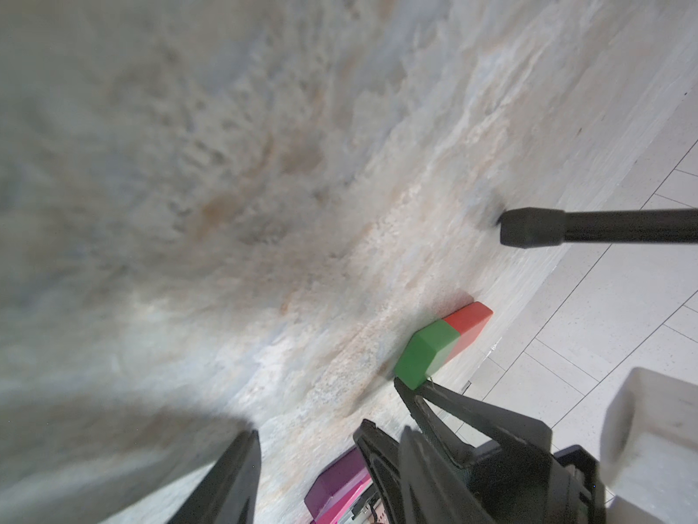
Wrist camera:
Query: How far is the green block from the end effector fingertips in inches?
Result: 3.1 in.
